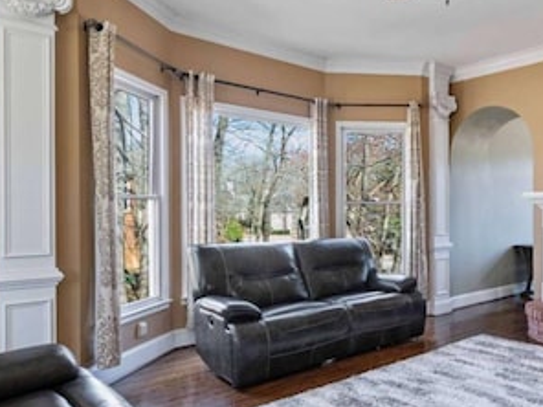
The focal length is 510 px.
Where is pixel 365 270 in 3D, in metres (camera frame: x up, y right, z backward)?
(-0.66, 0.95, -4.92)

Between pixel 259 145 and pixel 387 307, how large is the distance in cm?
221

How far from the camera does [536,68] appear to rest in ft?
16.4

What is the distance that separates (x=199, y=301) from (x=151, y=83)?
73.4 inches

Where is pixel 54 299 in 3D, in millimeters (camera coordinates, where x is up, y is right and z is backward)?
(-612, -1289, -3539)

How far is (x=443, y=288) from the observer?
570 cm

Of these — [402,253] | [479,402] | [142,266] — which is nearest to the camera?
[479,402]

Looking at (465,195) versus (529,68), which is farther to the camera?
(465,195)

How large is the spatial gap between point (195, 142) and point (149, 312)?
153 centimetres

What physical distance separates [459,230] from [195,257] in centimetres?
331

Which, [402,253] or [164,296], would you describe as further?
[402,253]

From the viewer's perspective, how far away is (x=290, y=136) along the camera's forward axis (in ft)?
18.6

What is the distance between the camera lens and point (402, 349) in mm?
4284

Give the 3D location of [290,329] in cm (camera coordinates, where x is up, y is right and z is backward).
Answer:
(-93, 16, -379)

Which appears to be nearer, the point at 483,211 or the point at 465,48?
the point at 465,48

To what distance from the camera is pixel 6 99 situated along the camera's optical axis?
11.4 ft

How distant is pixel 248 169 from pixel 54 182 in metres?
2.17

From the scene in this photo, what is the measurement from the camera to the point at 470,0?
156 inches

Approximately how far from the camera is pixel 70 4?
11.8 feet

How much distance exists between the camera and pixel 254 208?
5.47 meters

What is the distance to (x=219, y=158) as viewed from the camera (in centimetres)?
525

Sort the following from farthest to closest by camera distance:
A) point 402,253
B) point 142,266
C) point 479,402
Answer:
point 402,253
point 142,266
point 479,402

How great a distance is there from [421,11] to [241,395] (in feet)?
11.0
